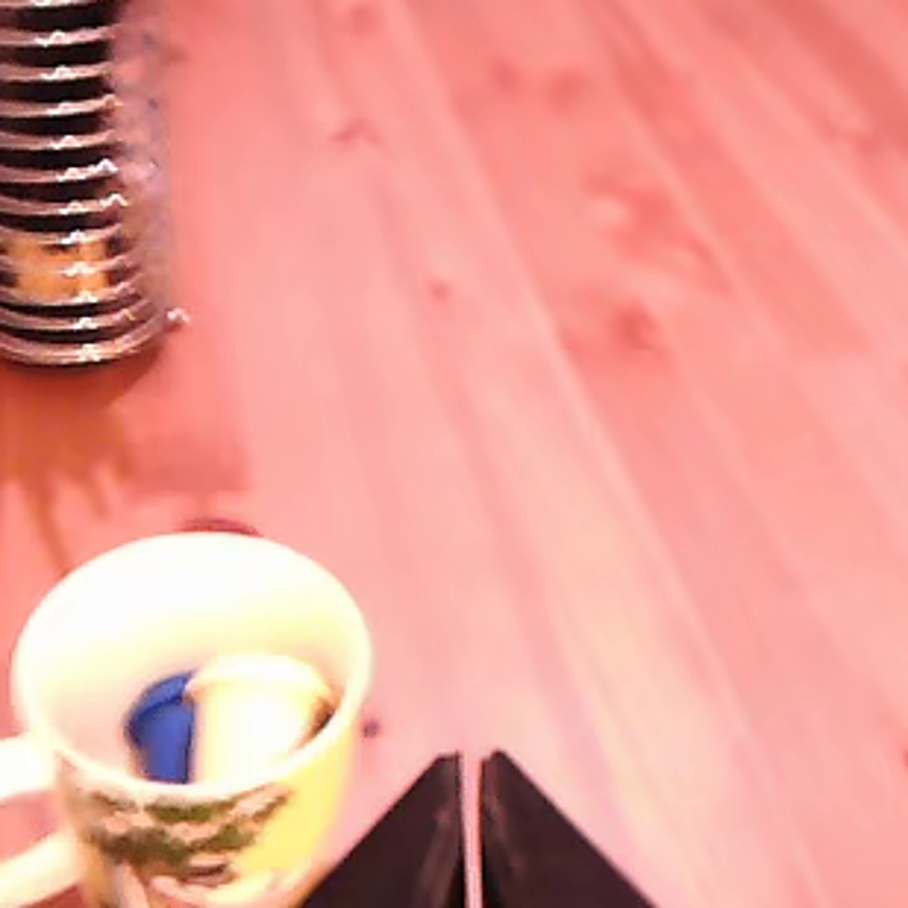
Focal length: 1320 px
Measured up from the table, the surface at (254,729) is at 4.6 cm.
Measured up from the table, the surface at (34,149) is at 9.8 cm.
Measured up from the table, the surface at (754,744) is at 0.0 cm.
